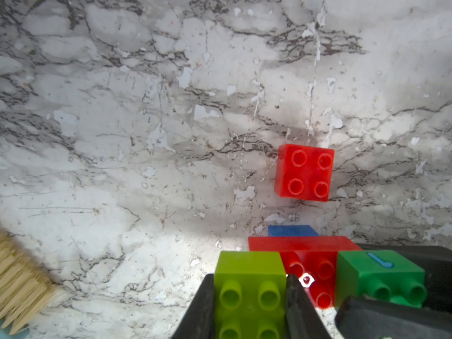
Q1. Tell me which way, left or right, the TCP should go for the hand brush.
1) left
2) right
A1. 1) left

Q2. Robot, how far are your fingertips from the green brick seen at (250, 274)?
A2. 2.3 cm

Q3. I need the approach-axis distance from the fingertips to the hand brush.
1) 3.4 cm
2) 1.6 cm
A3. 2) 1.6 cm

